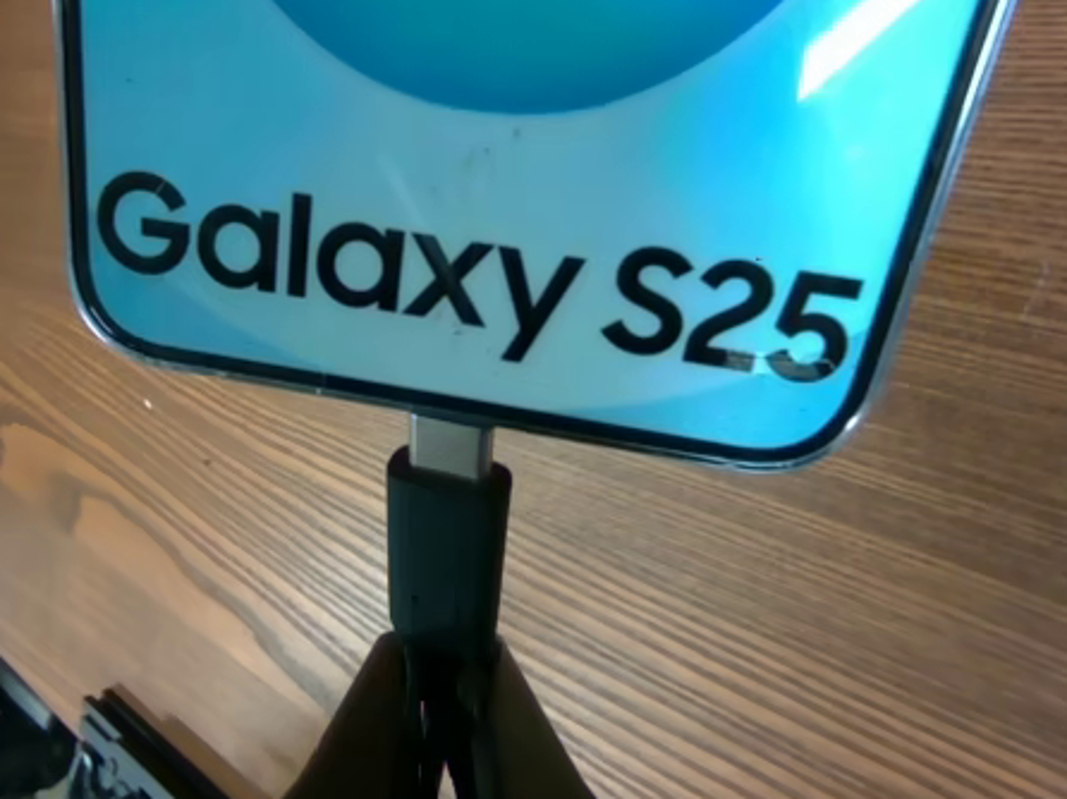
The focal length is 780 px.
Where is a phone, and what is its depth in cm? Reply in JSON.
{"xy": [494, 190], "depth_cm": 6.0}
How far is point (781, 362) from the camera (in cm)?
6.1
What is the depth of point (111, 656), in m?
0.519
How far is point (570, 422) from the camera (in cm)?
6.5
